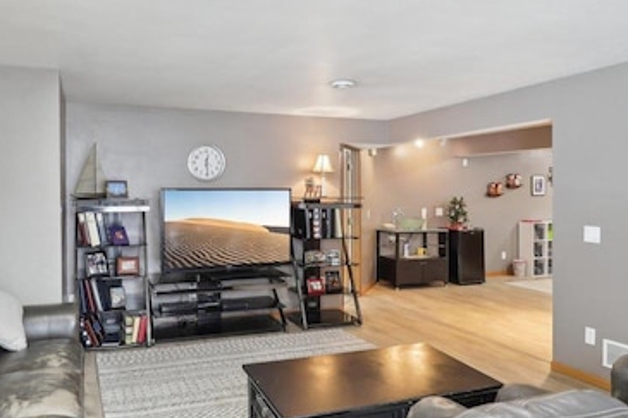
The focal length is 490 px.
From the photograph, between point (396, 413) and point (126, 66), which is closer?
point (396, 413)

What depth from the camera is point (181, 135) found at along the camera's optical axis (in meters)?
5.26

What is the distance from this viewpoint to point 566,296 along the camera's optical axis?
13.6ft

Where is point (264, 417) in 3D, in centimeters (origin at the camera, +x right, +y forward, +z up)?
(-26, 244, -103)

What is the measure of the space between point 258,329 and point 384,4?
346 centimetres

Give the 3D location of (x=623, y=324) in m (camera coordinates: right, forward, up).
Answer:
(2.14, 3.77, -0.80)

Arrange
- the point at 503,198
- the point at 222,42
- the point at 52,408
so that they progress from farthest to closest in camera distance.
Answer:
the point at 503,198, the point at 222,42, the point at 52,408

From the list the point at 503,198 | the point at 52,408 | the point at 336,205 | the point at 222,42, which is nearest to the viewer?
the point at 52,408

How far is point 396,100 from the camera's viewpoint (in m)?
5.00

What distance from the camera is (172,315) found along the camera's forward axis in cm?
476

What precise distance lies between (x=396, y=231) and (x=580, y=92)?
3486 mm

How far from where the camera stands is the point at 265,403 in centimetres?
233

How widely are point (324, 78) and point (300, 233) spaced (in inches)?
83.5

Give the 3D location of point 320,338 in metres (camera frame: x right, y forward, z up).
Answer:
(0.04, 4.80, -1.24)

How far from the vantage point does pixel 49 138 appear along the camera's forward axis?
328 centimetres

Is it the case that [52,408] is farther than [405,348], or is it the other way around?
[405,348]

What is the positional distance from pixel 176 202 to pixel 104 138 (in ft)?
3.41

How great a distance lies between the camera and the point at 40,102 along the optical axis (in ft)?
10.7

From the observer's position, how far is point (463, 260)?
7711 millimetres

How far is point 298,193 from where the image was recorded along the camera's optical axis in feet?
19.7

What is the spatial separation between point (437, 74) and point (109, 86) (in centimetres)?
273

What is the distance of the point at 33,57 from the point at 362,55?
7.23 ft

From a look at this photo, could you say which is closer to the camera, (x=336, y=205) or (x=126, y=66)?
(x=126, y=66)
